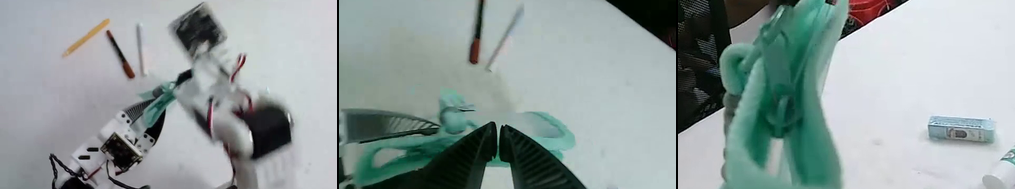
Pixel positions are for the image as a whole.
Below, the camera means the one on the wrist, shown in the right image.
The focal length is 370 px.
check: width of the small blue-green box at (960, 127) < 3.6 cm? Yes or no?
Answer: Yes
